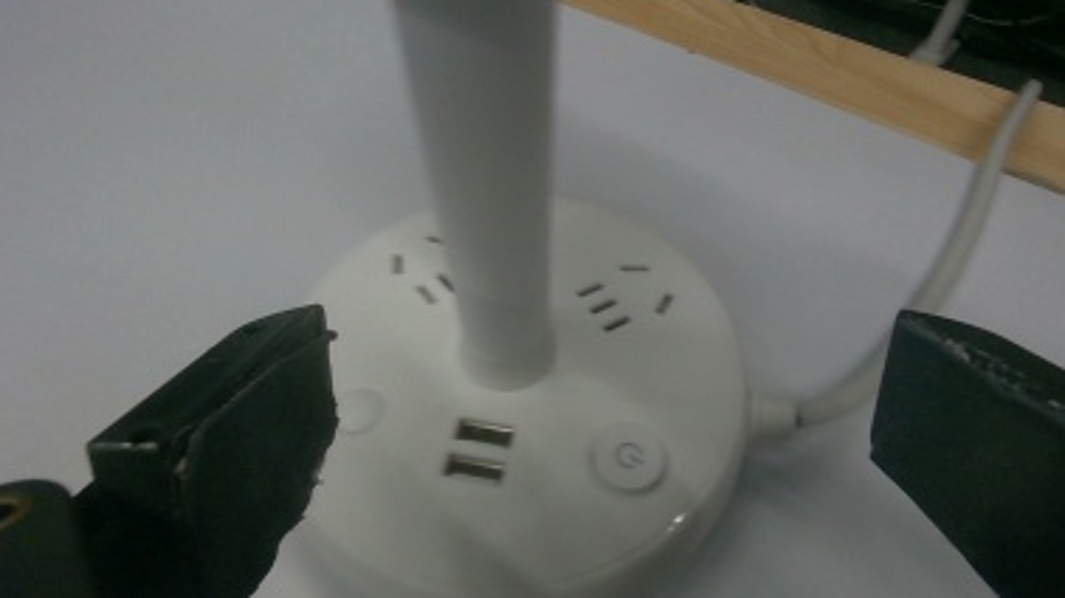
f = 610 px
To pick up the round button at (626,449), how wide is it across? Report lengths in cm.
About 1.6 centimeters.
